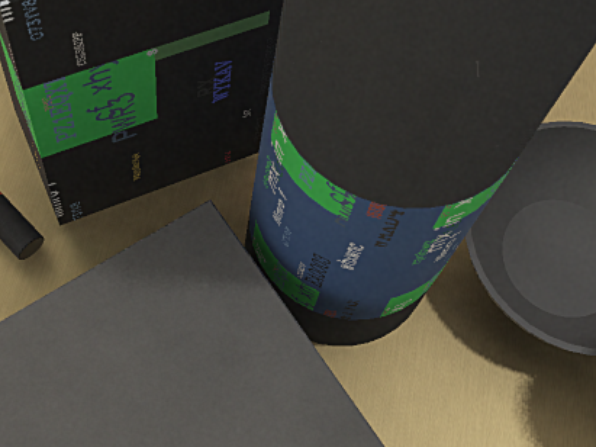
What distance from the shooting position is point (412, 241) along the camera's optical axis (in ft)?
1.10

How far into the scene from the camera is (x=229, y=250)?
37.9cm

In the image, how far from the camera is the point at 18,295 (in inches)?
17.48

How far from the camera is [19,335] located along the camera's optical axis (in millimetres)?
358

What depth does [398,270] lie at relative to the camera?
362mm

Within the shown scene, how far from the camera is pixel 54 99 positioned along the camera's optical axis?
359 mm

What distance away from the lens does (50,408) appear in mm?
350

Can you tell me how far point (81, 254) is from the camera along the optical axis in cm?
45.4

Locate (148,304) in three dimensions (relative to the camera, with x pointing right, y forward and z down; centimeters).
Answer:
(-5.5, 36.8, 2.9)

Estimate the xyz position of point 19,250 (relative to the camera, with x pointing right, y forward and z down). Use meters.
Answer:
(-0.122, 0.439, 0.011)

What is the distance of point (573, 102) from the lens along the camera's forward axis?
515mm
